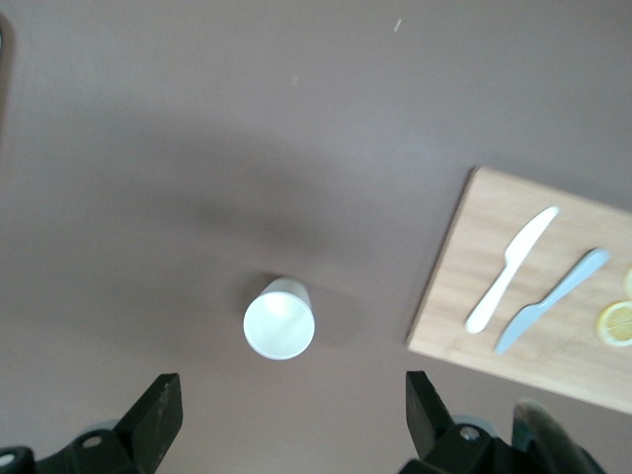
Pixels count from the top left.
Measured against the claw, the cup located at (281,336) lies left.
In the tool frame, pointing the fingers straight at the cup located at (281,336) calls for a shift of 2.7 centimetres left and 7.6 centimetres down.
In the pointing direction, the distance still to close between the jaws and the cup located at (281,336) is 24.8 centimetres.
